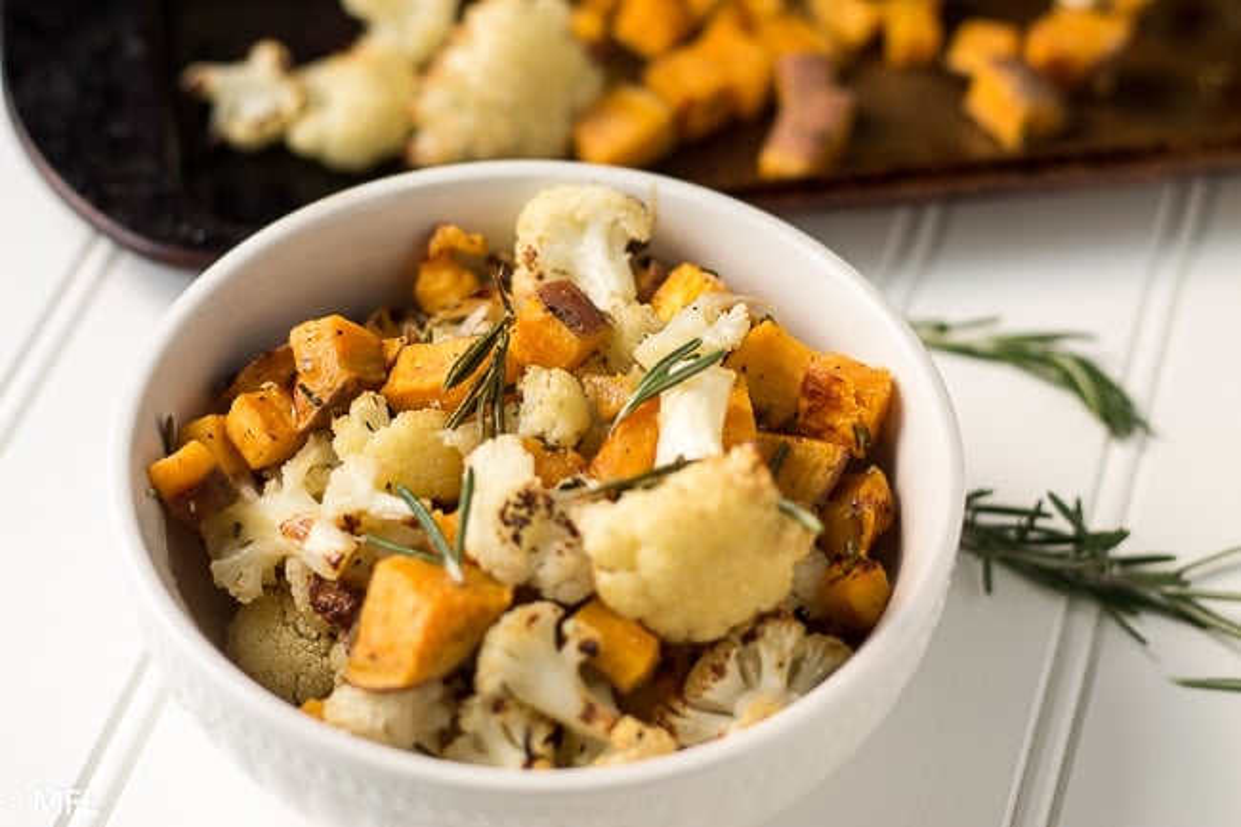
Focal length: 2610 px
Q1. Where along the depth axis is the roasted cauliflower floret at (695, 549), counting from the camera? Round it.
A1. 44 centimeters.

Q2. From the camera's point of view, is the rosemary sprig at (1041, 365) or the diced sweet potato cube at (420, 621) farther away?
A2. The rosemary sprig.

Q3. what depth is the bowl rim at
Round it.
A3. 43 centimeters.

